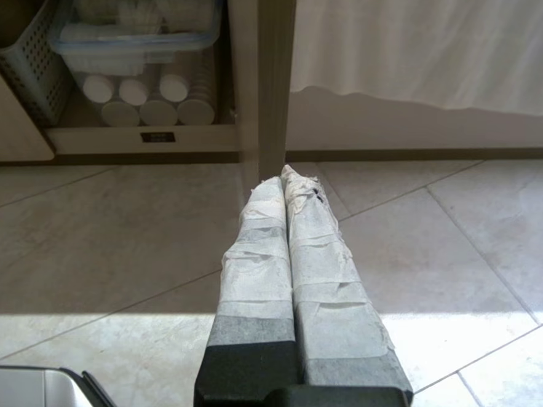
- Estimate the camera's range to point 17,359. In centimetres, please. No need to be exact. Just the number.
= 67
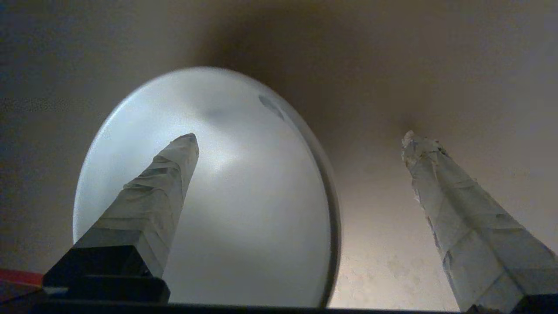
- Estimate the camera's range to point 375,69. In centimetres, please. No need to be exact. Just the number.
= 15
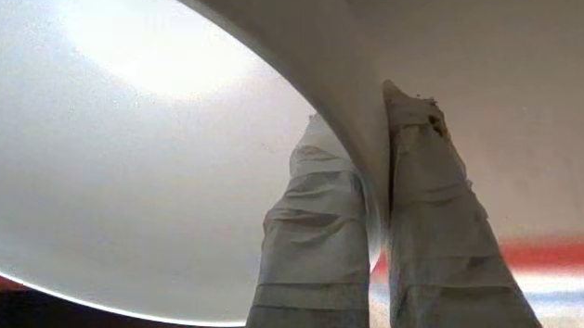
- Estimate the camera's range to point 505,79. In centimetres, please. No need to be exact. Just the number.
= 16
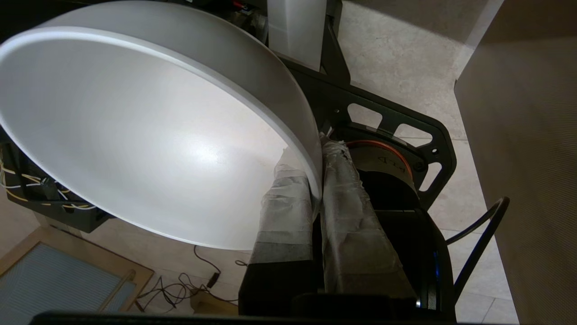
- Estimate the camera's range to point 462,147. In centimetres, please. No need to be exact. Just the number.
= 75
